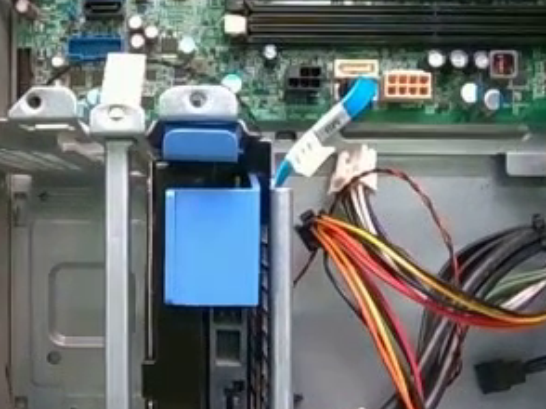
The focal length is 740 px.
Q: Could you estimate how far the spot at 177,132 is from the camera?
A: Approximately 15.6 cm
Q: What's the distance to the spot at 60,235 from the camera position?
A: Approximately 30.9 cm
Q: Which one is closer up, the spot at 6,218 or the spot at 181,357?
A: The spot at 181,357
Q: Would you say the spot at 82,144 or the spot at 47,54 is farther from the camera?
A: The spot at 47,54
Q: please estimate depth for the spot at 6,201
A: Approximately 30.0 cm
